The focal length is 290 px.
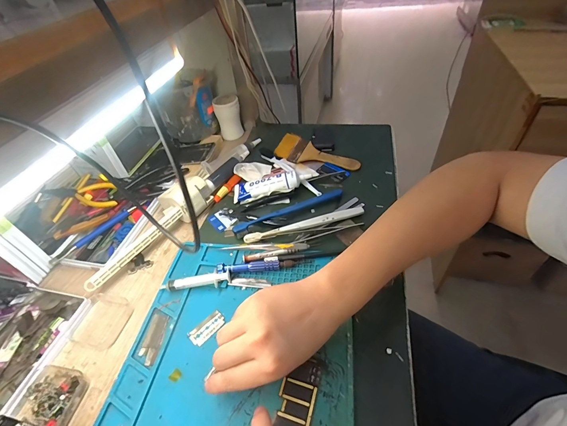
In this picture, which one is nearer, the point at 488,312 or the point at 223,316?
the point at 223,316

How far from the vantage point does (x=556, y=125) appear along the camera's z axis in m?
0.590

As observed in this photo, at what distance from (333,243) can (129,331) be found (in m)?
0.284

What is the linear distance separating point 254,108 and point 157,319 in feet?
1.504

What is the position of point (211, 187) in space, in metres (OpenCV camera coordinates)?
(-0.121, -0.043, 0.487)

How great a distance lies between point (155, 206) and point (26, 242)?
172 millimetres

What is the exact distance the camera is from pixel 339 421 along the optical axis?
271 millimetres

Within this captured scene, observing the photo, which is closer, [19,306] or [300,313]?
[300,313]

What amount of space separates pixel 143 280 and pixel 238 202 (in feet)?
0.606

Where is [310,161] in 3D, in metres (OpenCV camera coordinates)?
(0.051, -0.096, 0.546)

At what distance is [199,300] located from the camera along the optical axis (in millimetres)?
369

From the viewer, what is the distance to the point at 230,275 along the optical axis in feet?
1.275

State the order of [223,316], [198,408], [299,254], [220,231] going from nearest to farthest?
1. [198,408]
2. [223,316]
3. [299,254]
4. [220,231]

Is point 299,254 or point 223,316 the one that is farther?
point 299,254

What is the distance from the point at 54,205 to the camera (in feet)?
1.596

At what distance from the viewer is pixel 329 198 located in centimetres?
46.8

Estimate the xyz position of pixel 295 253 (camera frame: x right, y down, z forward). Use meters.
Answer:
(0.017, 0.056, 0.399)

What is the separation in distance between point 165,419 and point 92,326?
157 mm

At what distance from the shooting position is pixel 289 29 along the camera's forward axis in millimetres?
1047

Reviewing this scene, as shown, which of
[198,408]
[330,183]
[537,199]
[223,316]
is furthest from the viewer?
[330,183]

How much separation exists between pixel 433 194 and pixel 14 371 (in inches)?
19.56

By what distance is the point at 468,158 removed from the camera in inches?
12.61

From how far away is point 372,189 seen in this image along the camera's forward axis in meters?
0.483
